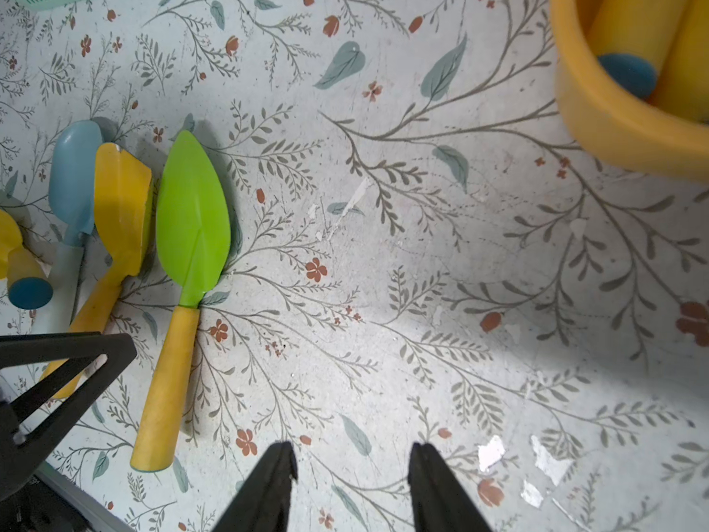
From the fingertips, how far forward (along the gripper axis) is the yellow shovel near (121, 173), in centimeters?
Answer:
18.2 centimeters.
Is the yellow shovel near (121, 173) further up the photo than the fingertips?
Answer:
Yes.
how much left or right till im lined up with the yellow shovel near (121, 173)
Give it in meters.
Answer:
Left: 0.175 meters.
